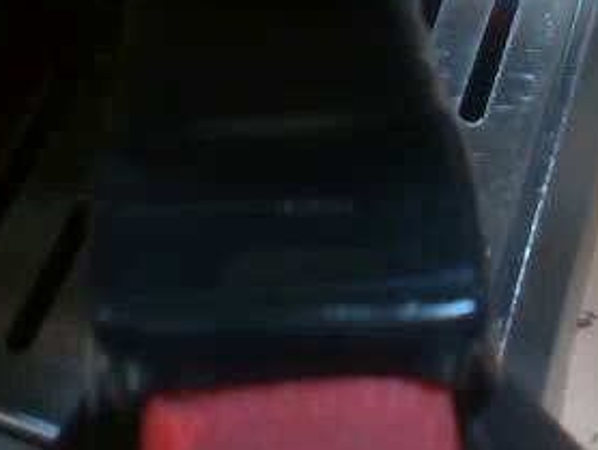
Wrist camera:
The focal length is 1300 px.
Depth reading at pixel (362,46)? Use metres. Approximately 0.099 m
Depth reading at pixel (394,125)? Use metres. Approximately 0.096 m
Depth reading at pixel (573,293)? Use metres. Approximately 0.255 m
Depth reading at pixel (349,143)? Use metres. Approximately 0.095 m
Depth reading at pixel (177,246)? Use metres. Approximately 0.090 m
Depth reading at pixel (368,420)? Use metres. Approximately 0.088 m
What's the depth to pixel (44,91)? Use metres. Approximately 0.258 m
